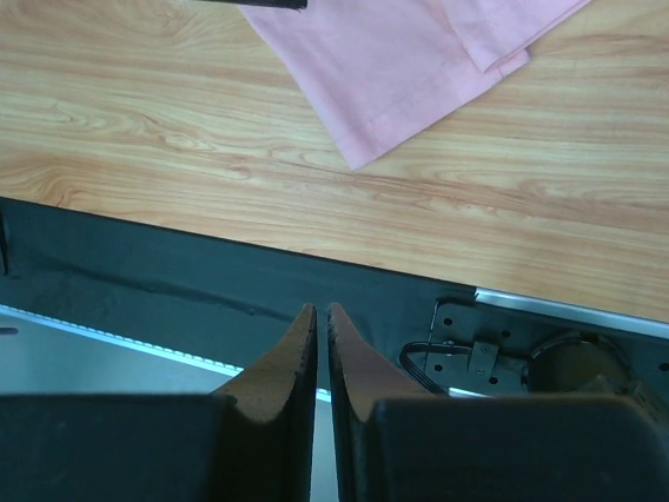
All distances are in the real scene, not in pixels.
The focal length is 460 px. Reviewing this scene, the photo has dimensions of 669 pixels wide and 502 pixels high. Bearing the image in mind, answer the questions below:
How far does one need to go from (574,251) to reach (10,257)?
19.71 inches

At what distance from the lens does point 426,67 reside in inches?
11.41

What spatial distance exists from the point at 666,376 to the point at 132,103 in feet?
1.423

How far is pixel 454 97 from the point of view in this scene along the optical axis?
0.291m

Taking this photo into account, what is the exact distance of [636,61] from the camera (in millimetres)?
259

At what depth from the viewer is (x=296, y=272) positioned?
1.188 ft

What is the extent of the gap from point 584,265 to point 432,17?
0.614 feet

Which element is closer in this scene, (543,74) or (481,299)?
(543,74)

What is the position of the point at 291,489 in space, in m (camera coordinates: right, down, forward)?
(-0.006, 0.036, 0.068)

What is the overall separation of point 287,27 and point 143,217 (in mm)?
198

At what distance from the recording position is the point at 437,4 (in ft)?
0.907

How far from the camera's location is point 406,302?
0.344 metres

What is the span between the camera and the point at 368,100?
0.305 m

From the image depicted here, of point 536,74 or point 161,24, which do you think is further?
point 161,24

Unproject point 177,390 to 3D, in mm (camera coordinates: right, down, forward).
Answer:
(-152, 135, 435)

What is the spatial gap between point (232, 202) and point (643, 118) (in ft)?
0.917

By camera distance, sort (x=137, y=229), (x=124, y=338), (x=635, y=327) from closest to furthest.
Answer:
(x=635, y=327) → (x=137, y=229) → (x=124, y=338)

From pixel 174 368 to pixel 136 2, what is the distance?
0.308 metres

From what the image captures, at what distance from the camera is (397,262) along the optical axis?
338 mm

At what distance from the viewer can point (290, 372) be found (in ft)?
0.297

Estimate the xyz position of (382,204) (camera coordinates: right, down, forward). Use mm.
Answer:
(34, -33, 327)

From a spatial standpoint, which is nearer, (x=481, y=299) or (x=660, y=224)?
(x=660, y=224)

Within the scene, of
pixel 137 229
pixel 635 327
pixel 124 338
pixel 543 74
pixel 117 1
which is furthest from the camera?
pixel 124 338
